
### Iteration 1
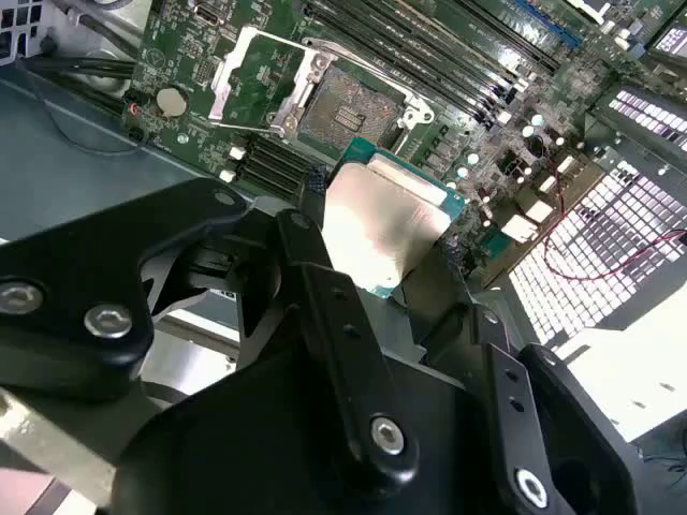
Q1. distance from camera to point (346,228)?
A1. The range from the camera to point (346,228) is 14.9cm.

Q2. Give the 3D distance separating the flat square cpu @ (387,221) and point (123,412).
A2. The straight-line distance between the flat square cpu @ (387,221) and point (123,412) is 10.4cm.


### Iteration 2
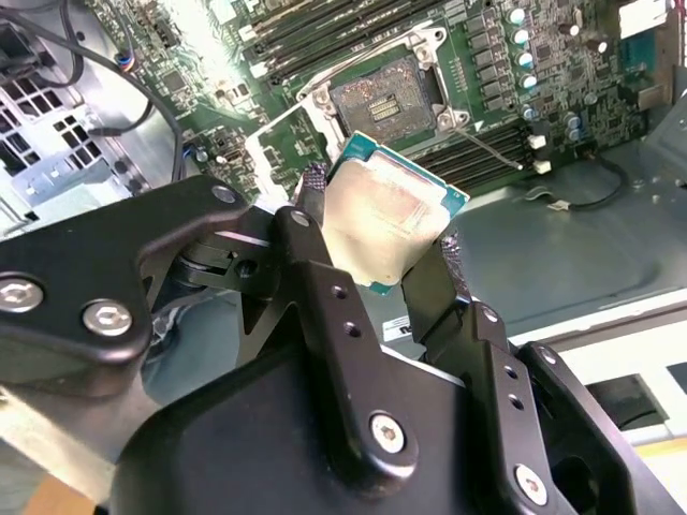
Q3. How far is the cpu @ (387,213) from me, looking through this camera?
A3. In this image, the depth of the cpu @ (387,213) is roughly 14.2cm.


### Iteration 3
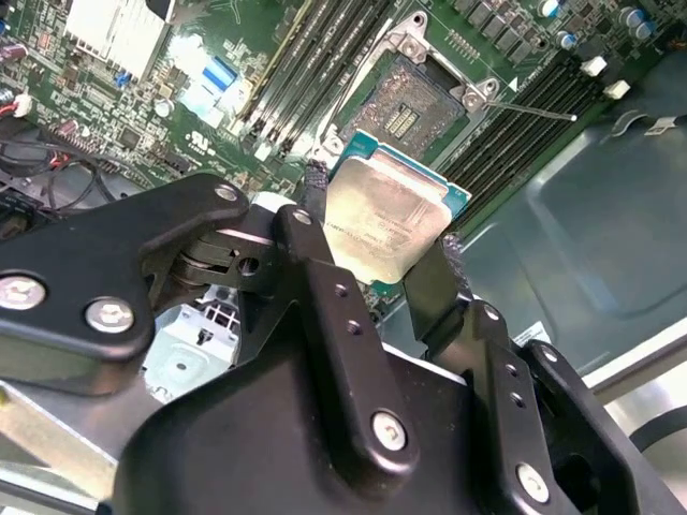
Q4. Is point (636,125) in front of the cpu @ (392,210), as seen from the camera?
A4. no


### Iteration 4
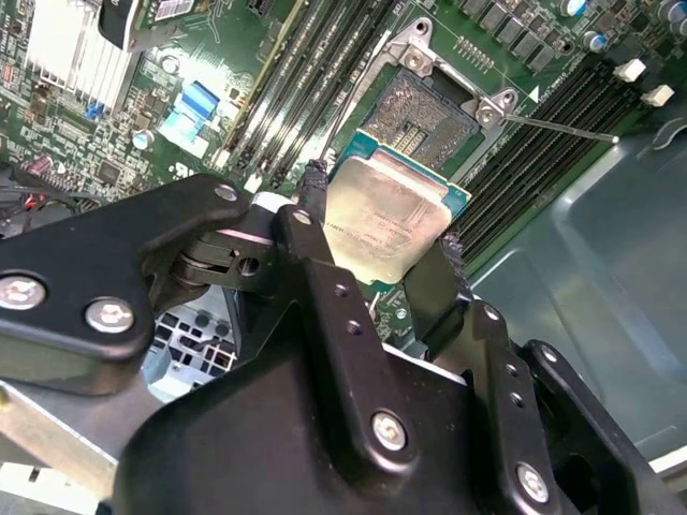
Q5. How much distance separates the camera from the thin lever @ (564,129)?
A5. The thin lever @ (564,129) sits 21.6cm from the camera.

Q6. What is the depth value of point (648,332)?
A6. The z-distance from the camera to point (648,332) is 16.2cm.


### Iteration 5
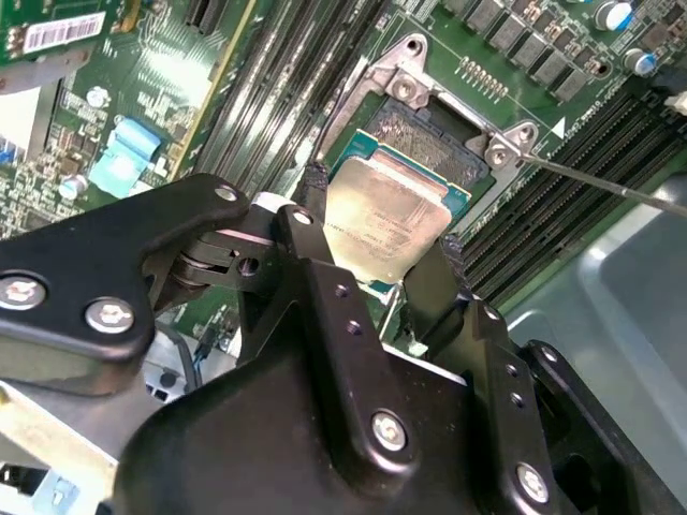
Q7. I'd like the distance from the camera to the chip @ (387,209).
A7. The chip @ (387,209) sits 14.1cm from the camera.

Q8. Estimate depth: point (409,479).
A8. The camera sees point (409,479) at a depth of 6.4cm.

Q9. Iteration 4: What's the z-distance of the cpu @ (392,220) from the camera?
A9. From the lens, the cpu @ (392,220) is about 14.3cm away.


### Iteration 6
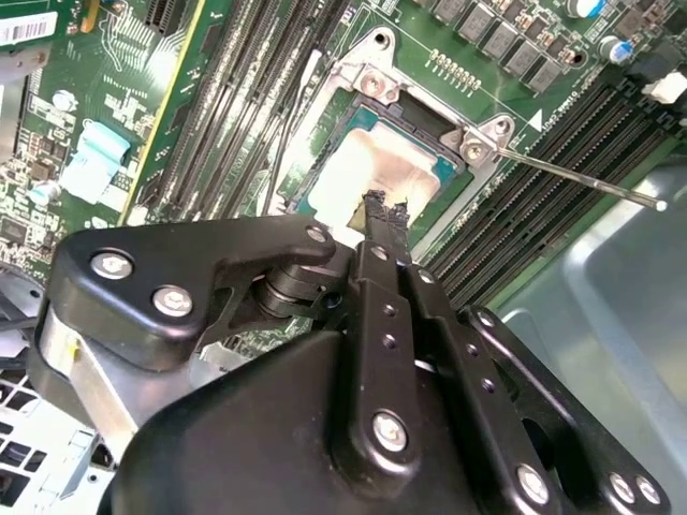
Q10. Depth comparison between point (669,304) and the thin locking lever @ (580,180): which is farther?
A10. Seen from the camera, of point (669,304) and the thin locking lever @ (580,180) the further one is point (669,304).

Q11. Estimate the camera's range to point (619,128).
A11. The distance from the camera to point (619,128) is 15.9cm.

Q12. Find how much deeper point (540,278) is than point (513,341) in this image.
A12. The depth gap between point (513,341) and the farther point (540,278) is 8.3cm.

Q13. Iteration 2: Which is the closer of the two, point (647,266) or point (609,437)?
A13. Looking at point (647,266) and point (609,437), the camera sits closer to point (609,437).

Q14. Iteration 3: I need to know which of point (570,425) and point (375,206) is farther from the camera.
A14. Seen from the camera, of point (570,425) and point (375,206) the further one is point (375,206).

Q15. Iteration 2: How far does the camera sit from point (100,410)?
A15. The depth of point (100,410) is 6.0cm.

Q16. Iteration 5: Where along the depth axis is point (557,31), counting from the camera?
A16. Point (557,31) sits 14.5cm from the camera.

